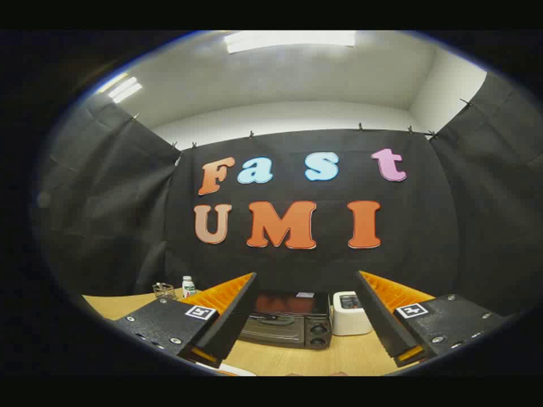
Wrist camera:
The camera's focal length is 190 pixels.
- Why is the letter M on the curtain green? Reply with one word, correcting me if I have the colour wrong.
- Orange
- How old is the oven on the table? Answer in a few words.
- Can't tell from the photo.
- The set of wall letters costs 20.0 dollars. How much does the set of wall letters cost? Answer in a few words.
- 20.0 dollars
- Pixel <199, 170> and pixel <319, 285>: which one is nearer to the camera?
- pixel <319, 285>
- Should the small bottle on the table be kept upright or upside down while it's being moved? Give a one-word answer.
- Upright
